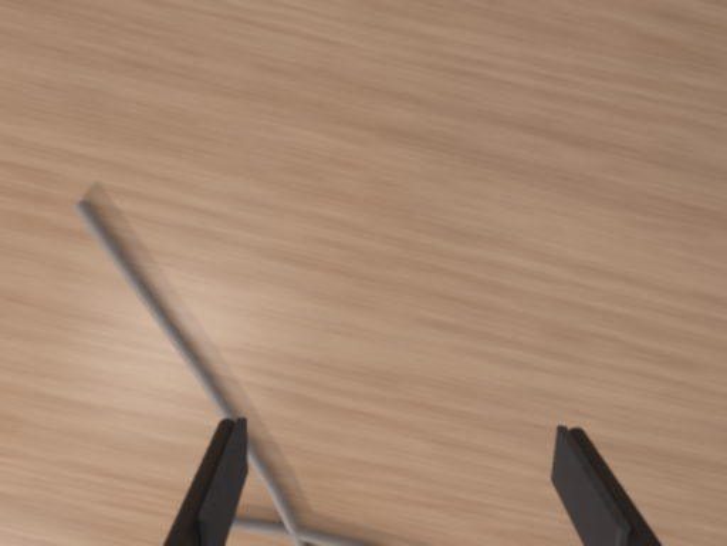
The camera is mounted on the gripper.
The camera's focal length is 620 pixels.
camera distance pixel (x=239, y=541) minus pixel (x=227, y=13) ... 1.7 inches.
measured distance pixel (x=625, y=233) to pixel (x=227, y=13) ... 6.1 inches.
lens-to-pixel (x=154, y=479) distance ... 9.6 inches.
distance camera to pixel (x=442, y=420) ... 9.3 inches.
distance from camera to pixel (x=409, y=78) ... 8.2 inches.
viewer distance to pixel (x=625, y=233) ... 8.6 inches.
